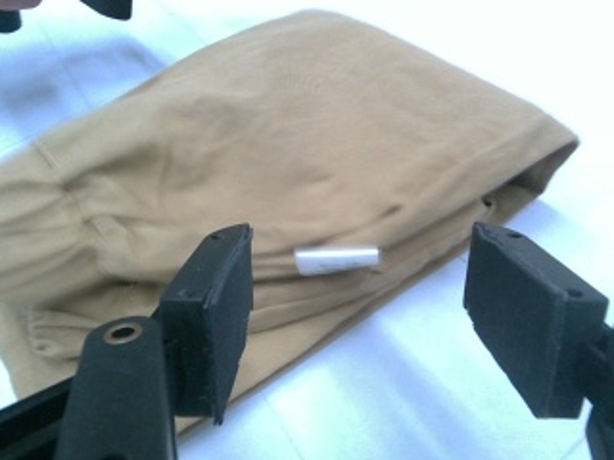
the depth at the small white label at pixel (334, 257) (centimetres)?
Roughly 15 cm from the viewpoint.
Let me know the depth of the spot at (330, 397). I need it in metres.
0.15 m from the camera.
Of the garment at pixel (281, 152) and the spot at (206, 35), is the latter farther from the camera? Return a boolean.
True
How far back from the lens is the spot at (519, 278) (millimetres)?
Estimated at 79 mm.
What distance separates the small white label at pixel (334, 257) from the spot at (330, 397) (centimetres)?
That's roughly 5 cm.
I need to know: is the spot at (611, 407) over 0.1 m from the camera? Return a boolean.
False
